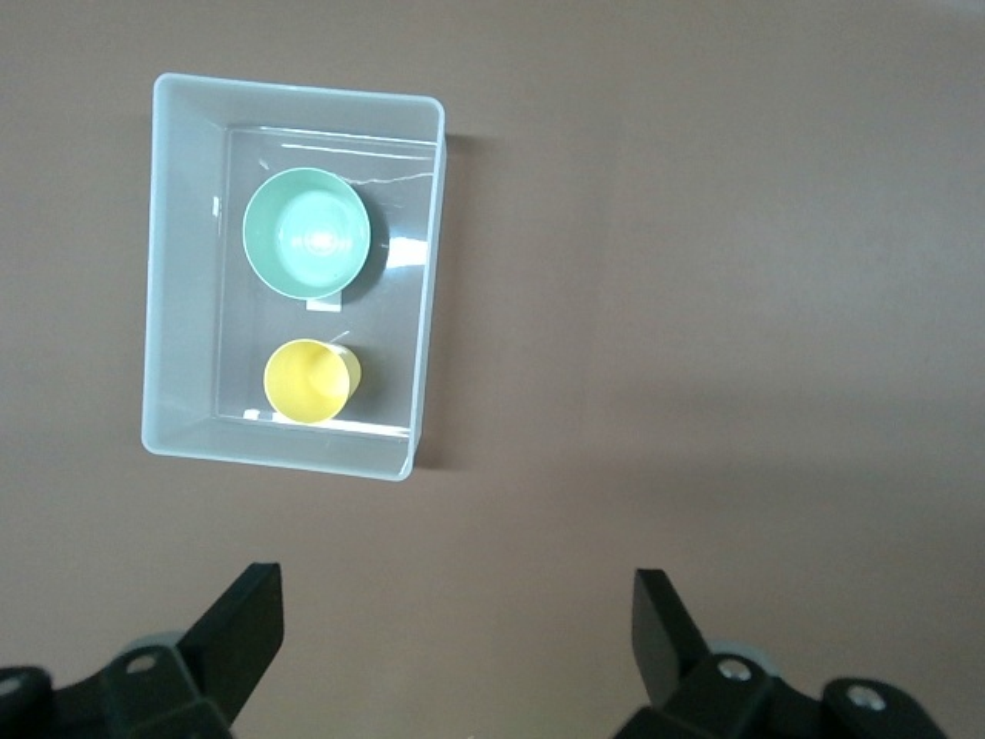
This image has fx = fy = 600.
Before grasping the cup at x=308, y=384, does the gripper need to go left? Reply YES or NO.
YES.

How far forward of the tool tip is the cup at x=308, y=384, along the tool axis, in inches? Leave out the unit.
16.2

